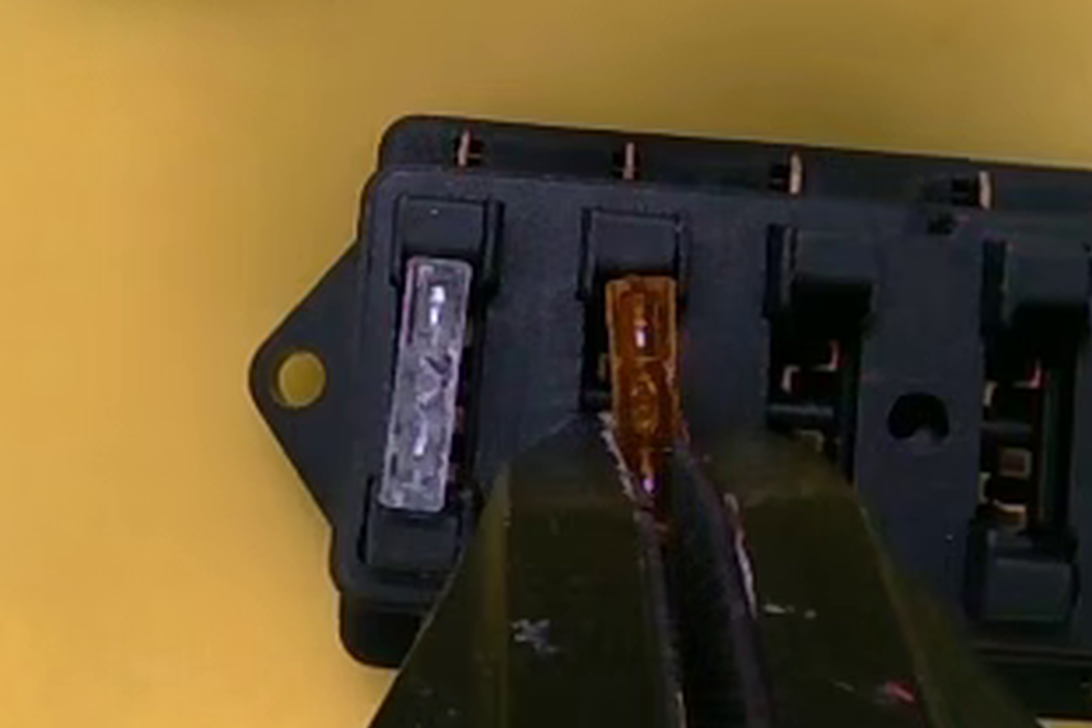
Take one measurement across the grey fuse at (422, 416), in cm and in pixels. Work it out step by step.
Physical size ≈ 1.9 cm
Edges: (409, 512), (444, 259)
Apparent size = √((444 - 409)² + (512 - 259)²) = 255 px
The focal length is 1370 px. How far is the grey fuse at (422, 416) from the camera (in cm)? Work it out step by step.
Distance from the camera = focal length × physical size / apparent size = 1370 × 1.9 / 255 = 10.2 cm
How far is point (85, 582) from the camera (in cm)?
13.4
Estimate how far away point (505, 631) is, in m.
0.068
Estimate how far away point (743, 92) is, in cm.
13.9
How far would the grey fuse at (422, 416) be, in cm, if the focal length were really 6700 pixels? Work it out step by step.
Distance from the camera = focal length × physical size / apparent size = 6700 × 1.9 / 255 = 49.9 cm
